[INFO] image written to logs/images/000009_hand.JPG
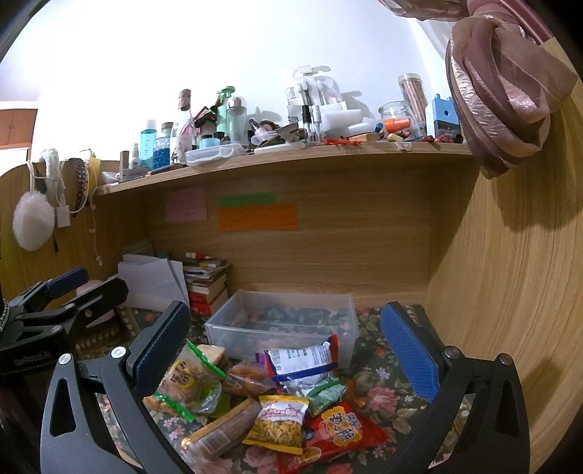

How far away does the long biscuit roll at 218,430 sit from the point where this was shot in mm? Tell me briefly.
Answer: About 175 mm from the camera.
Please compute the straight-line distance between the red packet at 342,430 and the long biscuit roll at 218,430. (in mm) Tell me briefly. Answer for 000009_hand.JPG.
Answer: ~135 mm
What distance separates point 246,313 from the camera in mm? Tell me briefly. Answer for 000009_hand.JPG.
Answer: Maybe 508 mm.
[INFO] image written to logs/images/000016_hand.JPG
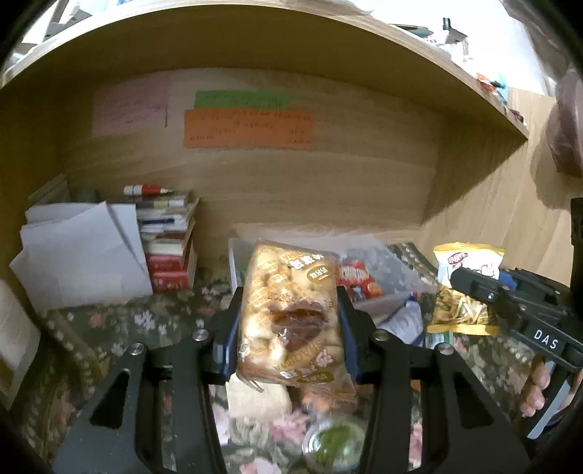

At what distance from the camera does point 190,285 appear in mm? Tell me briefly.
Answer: Looks like 302 mm.
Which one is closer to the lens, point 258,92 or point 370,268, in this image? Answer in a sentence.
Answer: Point 258,92 is nearer the lens.
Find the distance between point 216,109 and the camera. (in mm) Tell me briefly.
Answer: Depth: 281 mm.
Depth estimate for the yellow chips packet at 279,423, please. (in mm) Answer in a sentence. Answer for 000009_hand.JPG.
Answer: The camera is 184 mm from the yellow chips packet at 279,423.
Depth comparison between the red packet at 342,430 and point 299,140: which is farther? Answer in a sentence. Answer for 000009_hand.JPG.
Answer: That's point 299,140.
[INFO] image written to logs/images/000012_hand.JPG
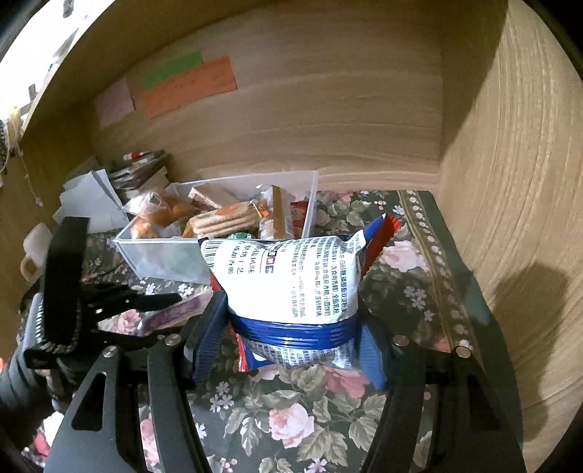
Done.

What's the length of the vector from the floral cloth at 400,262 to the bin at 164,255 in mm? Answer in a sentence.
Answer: My estimate is 269 mm.
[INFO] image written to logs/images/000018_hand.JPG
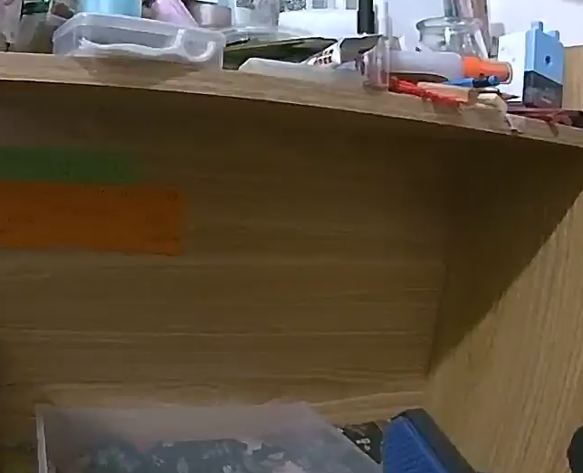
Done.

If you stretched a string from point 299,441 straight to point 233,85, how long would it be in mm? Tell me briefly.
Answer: Around 356 mm.
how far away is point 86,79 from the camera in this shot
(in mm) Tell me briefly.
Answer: Maybe 260 mm.
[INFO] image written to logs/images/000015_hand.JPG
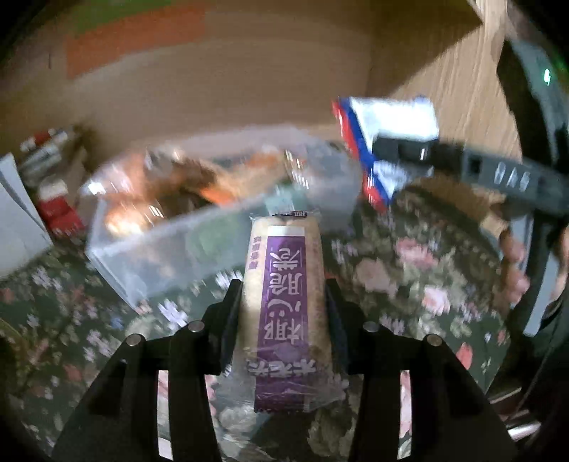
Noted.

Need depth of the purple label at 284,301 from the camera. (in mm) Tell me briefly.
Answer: Roughly 100 mm from the viewpoint.
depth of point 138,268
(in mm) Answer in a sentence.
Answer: Its depth is about 133 mm.
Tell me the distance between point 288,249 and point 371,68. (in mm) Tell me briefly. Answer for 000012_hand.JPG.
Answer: Around 297 mm, point to point.
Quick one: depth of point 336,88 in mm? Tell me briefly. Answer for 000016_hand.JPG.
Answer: Maybe 301 mm.
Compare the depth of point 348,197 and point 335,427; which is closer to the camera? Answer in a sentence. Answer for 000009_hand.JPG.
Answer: Point 335,427 sits closer.
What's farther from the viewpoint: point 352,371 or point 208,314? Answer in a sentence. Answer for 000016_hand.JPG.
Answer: Point 208,314 is the farther one.
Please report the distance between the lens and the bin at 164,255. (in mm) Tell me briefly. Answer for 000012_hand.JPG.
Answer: 232 mm or so.
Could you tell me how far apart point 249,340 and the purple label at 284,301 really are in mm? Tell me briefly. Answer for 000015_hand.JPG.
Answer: Somewhere around 25 mm.
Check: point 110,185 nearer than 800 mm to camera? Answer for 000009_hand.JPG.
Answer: Yes.
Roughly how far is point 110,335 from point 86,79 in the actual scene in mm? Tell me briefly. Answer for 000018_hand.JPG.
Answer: Roughly 303 mm.
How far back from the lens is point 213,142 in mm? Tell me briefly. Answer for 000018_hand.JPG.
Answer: 509 mm or so.
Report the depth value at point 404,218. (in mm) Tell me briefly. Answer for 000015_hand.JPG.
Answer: Roughly 270 mm from the viewpoint.
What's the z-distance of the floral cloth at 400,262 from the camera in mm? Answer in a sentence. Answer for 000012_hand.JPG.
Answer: The floral cloth at 400,262 sits about 231 mm away.
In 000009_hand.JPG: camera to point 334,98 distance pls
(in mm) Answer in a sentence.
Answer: The depth is 391 mm.
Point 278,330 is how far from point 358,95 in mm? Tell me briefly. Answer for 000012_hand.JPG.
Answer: Around 315 mm.
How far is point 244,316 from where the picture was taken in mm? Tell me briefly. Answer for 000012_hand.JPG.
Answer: Around 94 mm.
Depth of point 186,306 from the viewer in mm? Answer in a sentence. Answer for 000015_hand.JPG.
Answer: That's 162 mm.
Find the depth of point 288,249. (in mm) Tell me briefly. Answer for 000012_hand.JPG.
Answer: Looks like 93 mm.
